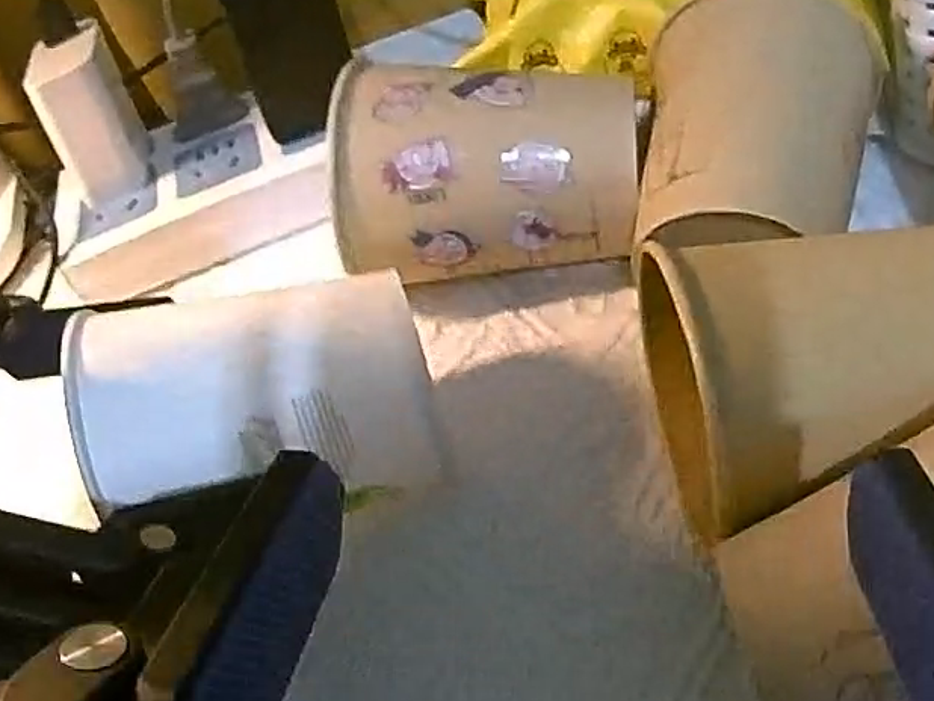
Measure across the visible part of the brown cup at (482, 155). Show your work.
True size ≈ 5.7 cm
Edges: (475, 275), (488, 71)
Size in the image = √((488 - 475)² + (275 - 71)²) = 204 px
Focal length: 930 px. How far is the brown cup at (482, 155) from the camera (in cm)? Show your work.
Depth = focal length × true size / size in the image = 930 × 5.7 / 204 = 26.0 cm
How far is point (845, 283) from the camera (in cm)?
17.7
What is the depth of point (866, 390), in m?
0.165
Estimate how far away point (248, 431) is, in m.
0.195
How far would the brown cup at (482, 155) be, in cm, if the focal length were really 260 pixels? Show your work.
Depth = focal length × true size / size in the image = 260 × 5.7 / 204 = 7.3 cm
